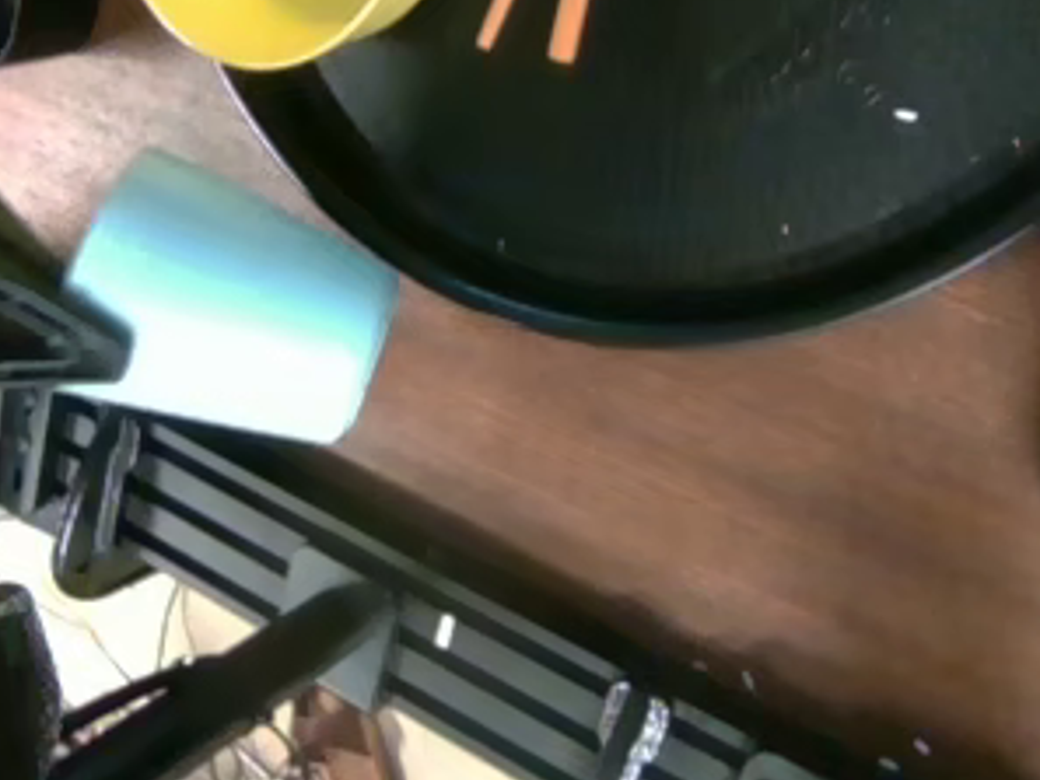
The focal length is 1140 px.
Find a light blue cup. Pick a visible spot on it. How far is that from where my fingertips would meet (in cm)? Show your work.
Where the fingertips would meet: pixel (583, 653), depth ≈ 9.5 cm
Light blue cup: pixel (250, 302), depth ≈ 34.1 cm
Ahead = object depth − fingertip depth = 34.1 − 9.5 = 24.6 cm
Right of the fingertips ≈ -10.0 cm
Down from the fingertips ≈ -1.5 cm
Total distance = √(ahead² + right² + down²) = √(24.6² + (-10.0)² + (-1.5)²) = 26.6 cm
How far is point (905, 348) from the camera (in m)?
0.334
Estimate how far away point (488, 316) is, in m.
0.392
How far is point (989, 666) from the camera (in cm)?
33.5
